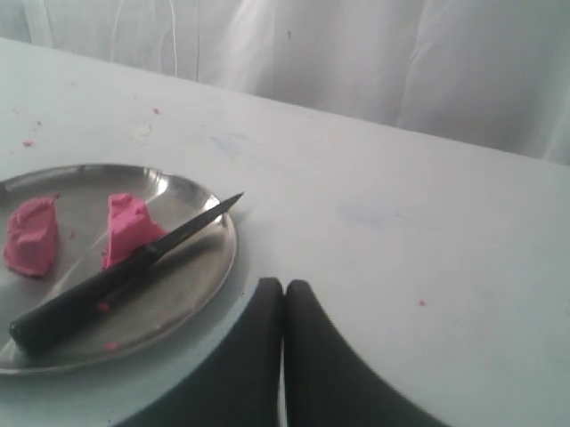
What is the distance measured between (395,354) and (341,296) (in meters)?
0.06

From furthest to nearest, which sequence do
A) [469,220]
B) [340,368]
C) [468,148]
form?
[468,148] > [469,220] > [340,368]

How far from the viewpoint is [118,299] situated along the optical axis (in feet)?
1.09

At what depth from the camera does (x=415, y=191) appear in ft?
1.71

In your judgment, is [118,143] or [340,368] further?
[118,143]

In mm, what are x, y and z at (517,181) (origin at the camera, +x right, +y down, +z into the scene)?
(296, -16, 563)

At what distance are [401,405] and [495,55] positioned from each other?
0.70m

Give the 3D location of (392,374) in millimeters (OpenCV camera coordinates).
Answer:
(74, 124, 303)

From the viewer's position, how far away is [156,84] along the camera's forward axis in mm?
784

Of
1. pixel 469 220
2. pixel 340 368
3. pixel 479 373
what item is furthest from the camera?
pixel 469 220

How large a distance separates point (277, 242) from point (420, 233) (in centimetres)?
14.8

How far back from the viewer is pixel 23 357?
0.28 meters

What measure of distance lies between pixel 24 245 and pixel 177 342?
0.14 meters

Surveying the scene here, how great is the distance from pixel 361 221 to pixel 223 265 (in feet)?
0.52

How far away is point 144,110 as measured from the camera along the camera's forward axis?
675 millimetres

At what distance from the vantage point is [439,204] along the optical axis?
50.1cm

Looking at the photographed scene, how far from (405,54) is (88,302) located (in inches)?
23.29

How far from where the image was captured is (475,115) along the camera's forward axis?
0.70 metres

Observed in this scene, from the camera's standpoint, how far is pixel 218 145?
1.938 feet

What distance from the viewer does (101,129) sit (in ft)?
1.99

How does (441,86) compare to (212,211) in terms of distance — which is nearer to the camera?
(212,211)

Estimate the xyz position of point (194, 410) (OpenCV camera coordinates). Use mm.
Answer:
(-12, 30, 62)

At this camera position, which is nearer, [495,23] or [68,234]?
[68,234]
